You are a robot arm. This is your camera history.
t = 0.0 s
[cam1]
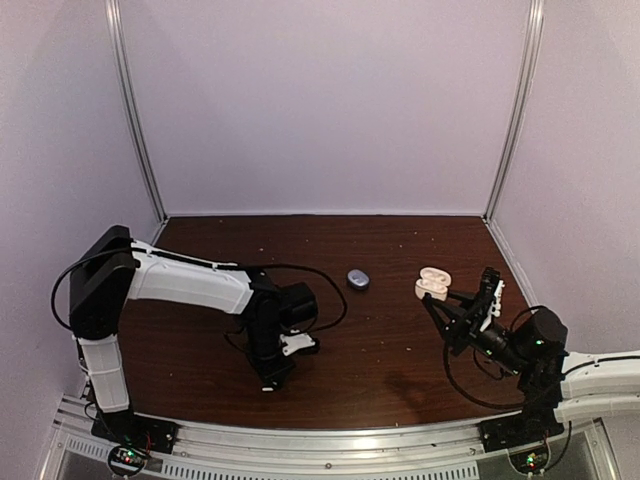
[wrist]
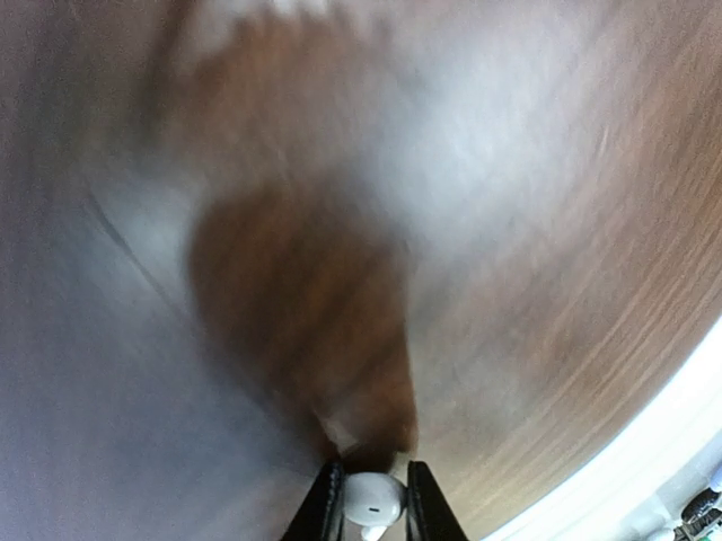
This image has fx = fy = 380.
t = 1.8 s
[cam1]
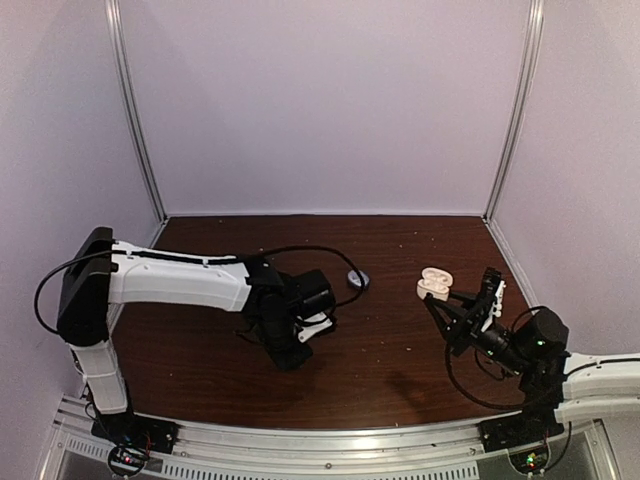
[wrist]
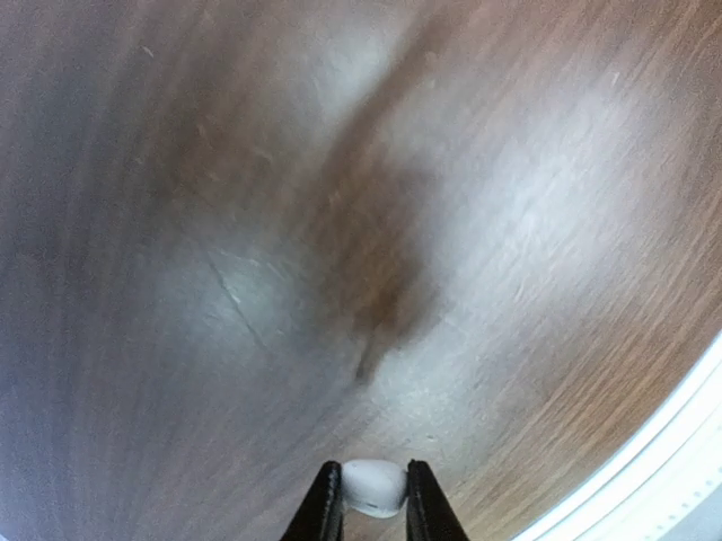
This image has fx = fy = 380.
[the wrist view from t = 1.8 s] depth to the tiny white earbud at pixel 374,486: 82 mm
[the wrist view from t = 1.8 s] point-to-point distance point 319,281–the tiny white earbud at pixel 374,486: 64 mm
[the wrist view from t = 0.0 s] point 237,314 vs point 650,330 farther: point 650,330
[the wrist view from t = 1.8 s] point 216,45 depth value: 96 mm
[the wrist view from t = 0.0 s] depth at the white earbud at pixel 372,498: 81 mm
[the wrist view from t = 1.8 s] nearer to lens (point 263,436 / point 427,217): point 427,217
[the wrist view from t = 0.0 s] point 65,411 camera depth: 69 mm
